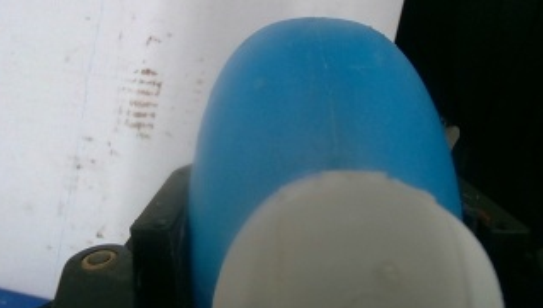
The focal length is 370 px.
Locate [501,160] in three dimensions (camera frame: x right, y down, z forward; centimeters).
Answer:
(30.6, 0.9, 48.6)

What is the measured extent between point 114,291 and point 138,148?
0.346m

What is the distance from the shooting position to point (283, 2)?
0.378 meters

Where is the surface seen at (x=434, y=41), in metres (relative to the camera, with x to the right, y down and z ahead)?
(0.218, -0.150, 0.493)

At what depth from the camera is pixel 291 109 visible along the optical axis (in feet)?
0.241

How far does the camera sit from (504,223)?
0.253ft

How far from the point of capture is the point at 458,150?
0.575 metres

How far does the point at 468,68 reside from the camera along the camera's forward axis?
1.593 ft

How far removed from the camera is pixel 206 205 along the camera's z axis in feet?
0.253

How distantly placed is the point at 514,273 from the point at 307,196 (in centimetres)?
4.9

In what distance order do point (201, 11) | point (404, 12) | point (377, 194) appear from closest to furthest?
1. point (377, 194)
2. point (201, 11)
3. point (404, 12)

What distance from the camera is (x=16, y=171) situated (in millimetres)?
395

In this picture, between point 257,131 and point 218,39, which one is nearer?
point 257,131

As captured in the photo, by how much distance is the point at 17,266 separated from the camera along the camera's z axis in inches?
15.67

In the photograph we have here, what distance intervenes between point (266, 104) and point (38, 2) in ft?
1.377

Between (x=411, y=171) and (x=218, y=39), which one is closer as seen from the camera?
(x=411, y=171)

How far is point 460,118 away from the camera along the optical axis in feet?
1.743

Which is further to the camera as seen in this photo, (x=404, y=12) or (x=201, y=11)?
(x=404, y=12)

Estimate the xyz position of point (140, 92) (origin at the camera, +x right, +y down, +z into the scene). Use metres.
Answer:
(-0.136, -0.064, 0.386)

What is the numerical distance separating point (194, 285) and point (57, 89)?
387mm

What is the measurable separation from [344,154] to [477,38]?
502 mm

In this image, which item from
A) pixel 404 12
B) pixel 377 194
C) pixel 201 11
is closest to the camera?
pixel 377 194
